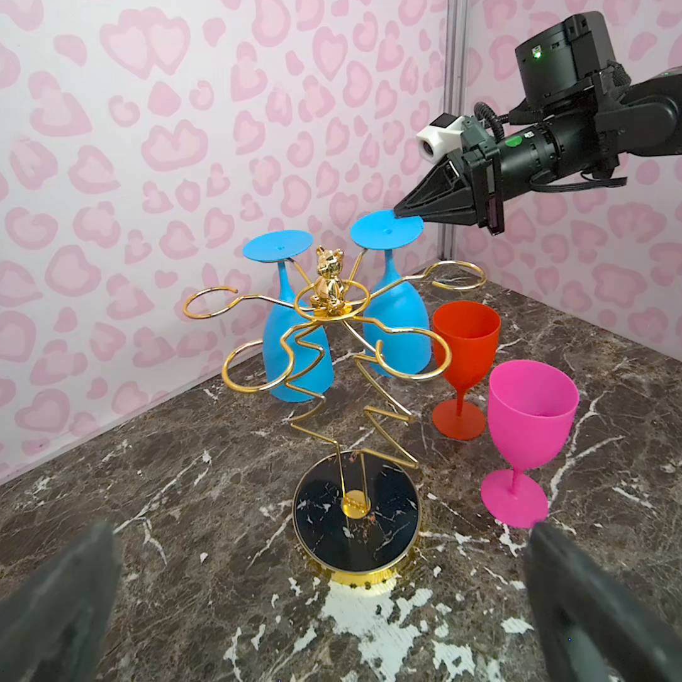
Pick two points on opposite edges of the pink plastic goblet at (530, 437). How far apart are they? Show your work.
Physical size ≈ 18.6 cm
Opposite edges: (523, 528), (536, 361)
Apparent size = √((536 - 523)² + (528 - 361)²) = 168 px
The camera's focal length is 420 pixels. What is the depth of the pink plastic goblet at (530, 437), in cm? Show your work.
Depth = focal length · physical size / apparent size = 420 · 18.6 / 168 = 46.5 cm
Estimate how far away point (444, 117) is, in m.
0.492
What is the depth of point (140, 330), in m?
0.707
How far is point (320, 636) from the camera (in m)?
0.424
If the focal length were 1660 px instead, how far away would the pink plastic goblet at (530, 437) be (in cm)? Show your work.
Depth = focal length · physical size / apparent size = 1660 · 18.6 / 168 = 183.8 cm
